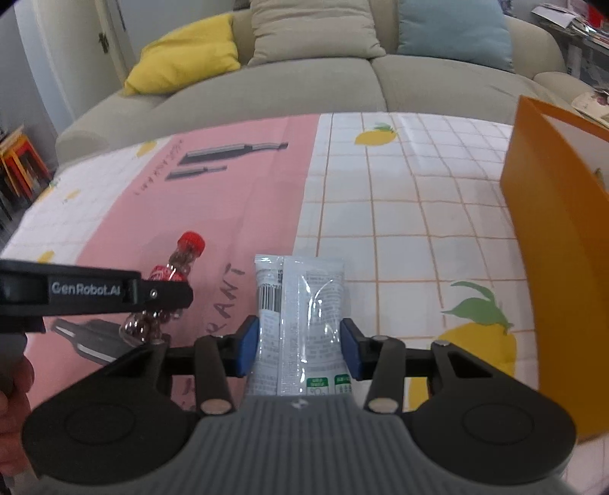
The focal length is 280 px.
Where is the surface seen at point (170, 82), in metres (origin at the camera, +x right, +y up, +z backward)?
(-0.445, 0.596, -0.766)

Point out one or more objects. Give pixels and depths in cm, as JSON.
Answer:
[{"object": "grey sofa", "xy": [305, 83], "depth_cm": 56.3}, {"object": "silver-white snack packet", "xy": [300, 316], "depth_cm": 14.3}]

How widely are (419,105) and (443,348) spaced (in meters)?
0.52

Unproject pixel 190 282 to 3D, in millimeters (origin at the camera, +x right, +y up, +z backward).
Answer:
(-98, -22, -239)

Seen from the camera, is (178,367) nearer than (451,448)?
No

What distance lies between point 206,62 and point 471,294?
989 millimetres

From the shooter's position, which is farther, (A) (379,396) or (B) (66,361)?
(B) (66,361)

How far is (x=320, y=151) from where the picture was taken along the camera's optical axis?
35.2 centimetres

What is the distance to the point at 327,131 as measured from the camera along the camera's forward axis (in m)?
0.39

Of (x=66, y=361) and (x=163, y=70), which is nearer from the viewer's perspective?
(x=66, y=361)

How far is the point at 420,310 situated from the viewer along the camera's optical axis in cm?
19.2

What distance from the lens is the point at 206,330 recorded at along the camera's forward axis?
0.670 feet

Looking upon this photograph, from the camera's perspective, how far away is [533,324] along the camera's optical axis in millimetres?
162

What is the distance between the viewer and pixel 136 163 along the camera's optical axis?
444 mm

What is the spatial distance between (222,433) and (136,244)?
11.88 inches

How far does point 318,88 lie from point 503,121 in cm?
38.7

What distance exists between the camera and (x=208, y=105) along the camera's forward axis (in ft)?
1.87

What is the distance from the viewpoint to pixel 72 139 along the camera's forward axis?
622mm
